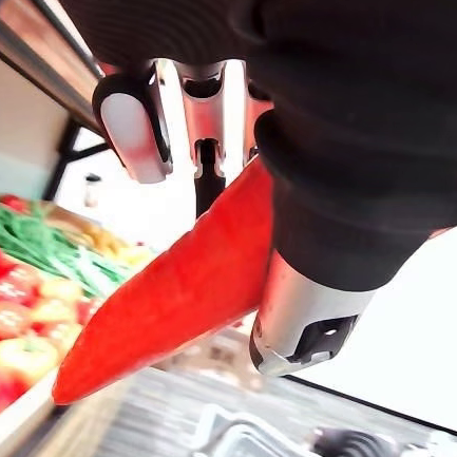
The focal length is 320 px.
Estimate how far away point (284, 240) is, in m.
0.078
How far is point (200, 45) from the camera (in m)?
0.076
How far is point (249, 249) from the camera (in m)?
0.098
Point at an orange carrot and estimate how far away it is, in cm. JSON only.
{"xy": [179, 284], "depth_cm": 10.9}
